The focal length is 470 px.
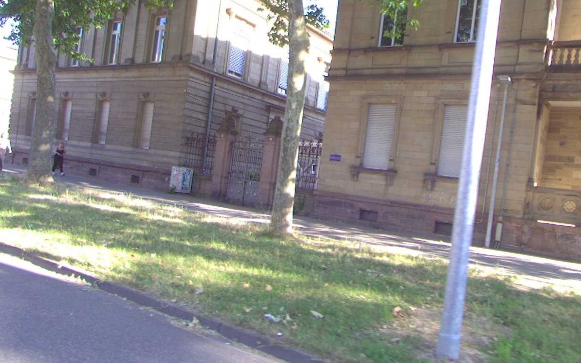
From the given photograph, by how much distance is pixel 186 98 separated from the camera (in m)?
20.9

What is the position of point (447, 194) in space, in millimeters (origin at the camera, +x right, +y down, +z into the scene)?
(4597, 371, 13339)

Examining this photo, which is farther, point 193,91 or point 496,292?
point 193,91

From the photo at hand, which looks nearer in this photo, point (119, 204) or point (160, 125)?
point (119, 204)

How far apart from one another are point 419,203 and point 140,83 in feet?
48.6

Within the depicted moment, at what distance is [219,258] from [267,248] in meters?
1.47

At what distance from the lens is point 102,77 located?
81.3ft

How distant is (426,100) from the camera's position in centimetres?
1402

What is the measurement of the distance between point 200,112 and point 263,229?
1229cm

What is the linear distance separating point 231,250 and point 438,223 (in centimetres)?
752

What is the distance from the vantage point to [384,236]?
12.9 meters

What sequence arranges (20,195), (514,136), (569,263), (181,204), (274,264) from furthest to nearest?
(181,204), (20,195), (514,136), (569,263), (274,264)

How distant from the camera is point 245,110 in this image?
23553 mm

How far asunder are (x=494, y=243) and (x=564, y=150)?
12.2ft

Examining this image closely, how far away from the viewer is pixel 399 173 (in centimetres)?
1435

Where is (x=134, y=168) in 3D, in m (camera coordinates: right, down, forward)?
(-7.06, -0.55, 22.56)

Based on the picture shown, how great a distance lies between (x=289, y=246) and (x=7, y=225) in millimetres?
5024

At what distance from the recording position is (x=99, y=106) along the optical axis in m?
25.1

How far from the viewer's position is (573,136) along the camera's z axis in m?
13.0

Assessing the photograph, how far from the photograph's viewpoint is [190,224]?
10.8 m

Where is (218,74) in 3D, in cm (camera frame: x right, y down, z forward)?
(-315, -460, 2169)

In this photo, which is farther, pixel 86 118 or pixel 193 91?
pixel 86 118

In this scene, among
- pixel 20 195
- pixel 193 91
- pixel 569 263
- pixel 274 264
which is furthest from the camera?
pixel 193 91
